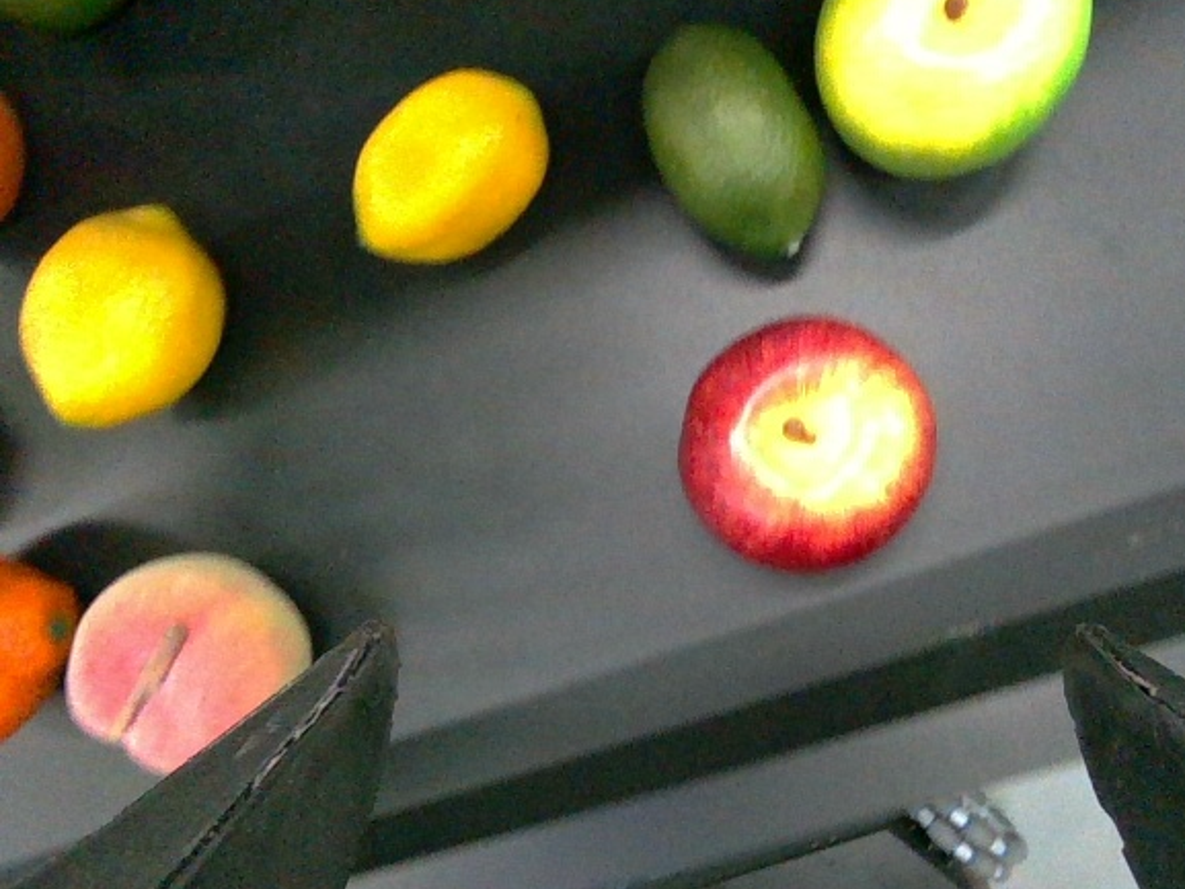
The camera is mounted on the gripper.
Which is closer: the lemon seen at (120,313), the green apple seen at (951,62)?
The green apple.
